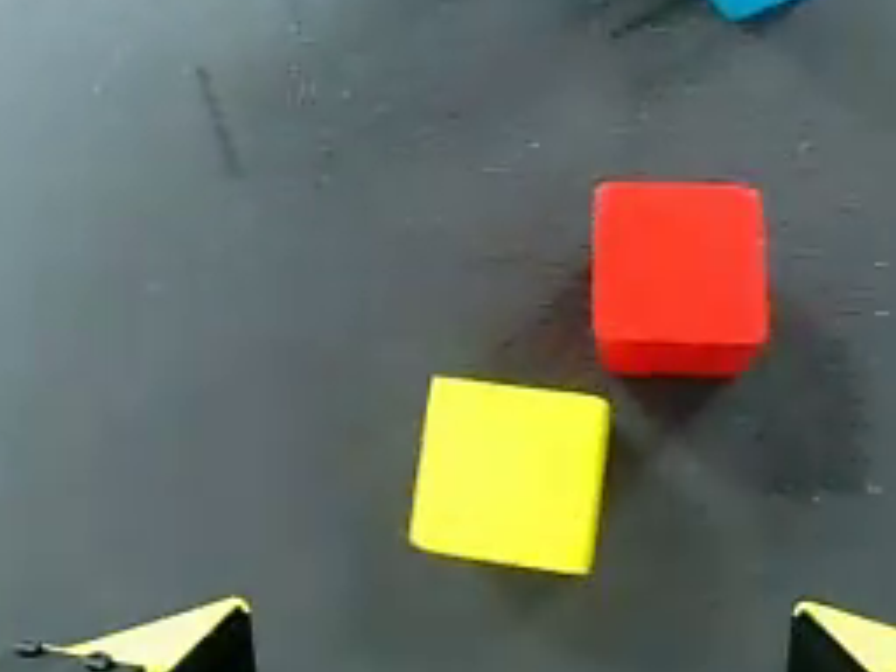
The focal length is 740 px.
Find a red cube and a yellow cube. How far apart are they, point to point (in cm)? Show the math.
Red cube: at (677, 271), depth ~ 13.2 cm
Yellow cube: at (516, 470), depth ~ 12.9 cm
Offset across the image ~ 4.6 cm
Depth offset = 13.2 - 12.9 = 0.3 cm
Distance = sqrt(offset across the image**2 + depth offset**2) = sqrt(4.6**2 + 0.3**2) = 4.6 cm
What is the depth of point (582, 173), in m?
0.17
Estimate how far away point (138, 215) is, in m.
0.19
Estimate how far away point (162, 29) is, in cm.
20.0
